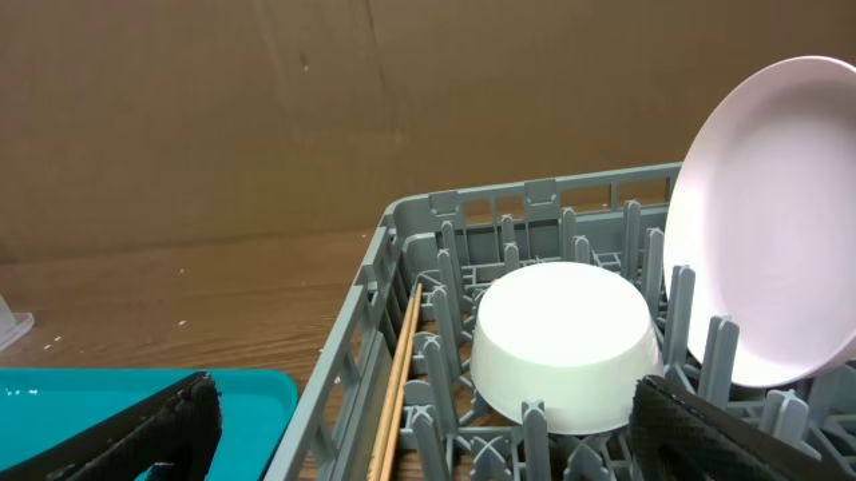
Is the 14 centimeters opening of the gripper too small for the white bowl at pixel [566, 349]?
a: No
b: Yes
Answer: a: No
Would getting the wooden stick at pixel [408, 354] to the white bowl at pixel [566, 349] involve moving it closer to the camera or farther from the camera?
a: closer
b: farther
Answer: a: closer
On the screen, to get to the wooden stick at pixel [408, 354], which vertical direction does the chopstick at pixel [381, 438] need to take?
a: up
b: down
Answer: a: up
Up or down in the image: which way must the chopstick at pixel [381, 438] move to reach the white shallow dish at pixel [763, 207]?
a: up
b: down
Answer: a: up
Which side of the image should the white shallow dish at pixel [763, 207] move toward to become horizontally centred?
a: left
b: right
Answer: a: left
